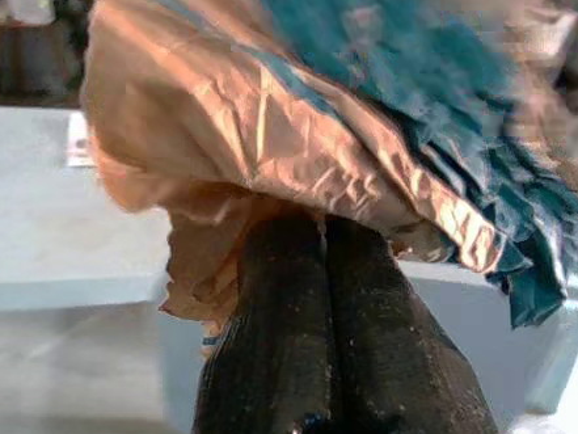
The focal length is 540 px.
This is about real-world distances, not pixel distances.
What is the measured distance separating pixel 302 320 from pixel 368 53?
52mm

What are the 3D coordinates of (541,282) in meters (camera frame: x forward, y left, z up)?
(0.102, -0.048, -0.012)

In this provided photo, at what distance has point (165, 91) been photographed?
0.267 feet

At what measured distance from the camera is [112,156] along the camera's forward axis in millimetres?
91

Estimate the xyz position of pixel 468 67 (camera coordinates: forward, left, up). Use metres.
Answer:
(0.100, -0.034, 0.028)

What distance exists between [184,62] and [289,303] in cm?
4.1

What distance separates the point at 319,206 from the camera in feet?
0.274

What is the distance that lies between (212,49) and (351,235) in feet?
0.124

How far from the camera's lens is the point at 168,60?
8.1cm

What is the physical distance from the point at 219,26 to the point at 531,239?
6.9 centimetres

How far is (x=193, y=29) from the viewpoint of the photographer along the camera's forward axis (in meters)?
0.086

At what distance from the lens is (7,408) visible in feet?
3.138

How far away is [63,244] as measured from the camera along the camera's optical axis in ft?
2.231

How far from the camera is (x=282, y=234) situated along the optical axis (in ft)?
0.288

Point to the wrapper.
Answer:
(300, 95)

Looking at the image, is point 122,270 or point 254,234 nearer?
point 254,234

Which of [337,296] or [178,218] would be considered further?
[178,218]
